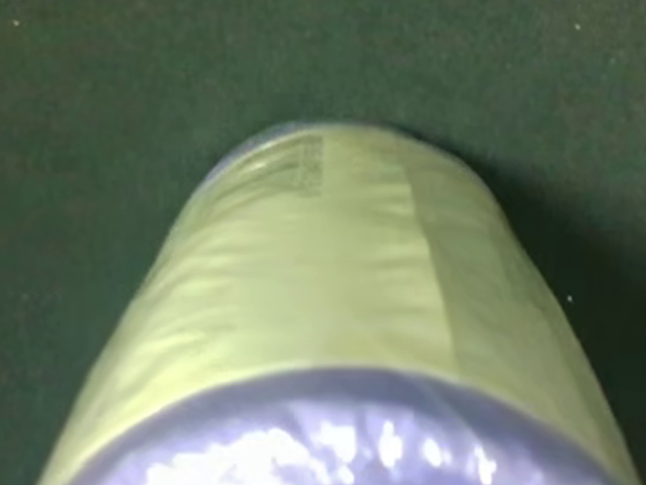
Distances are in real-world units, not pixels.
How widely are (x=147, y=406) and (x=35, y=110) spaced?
0.400ft

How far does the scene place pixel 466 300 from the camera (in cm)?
11.1

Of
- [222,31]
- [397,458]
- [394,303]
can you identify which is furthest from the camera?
[222,31]

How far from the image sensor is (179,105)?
20.1cm

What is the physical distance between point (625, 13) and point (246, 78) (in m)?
0.068

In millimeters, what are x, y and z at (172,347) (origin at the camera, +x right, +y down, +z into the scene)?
(-14, 10, 103)

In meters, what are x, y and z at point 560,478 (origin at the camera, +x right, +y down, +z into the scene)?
(0.018, 0.018, 0.085)

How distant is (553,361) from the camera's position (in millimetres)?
107

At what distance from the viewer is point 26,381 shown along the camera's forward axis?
0.217 meters

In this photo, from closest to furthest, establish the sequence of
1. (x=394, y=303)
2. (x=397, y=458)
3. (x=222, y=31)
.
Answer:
(x=397, y=458) → (x=394, y=303) → (x=222, y=31)

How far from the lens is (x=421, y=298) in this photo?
4.24 inches

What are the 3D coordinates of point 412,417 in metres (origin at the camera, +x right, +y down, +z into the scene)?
(0.007, 0.013, 0.084)

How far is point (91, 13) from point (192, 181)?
3.5 centimetres

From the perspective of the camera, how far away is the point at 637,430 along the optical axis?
220mm

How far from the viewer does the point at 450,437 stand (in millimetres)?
83

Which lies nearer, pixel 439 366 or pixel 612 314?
pixel 439 366

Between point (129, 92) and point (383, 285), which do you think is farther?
point (129, 92)

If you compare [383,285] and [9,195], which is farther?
[9,195]

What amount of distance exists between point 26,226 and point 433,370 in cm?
13.4

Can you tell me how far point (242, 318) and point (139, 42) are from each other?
0.107m

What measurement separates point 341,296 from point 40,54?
0.114 meters

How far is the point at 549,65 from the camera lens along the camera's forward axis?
0.200 m

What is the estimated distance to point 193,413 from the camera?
0.284 ft
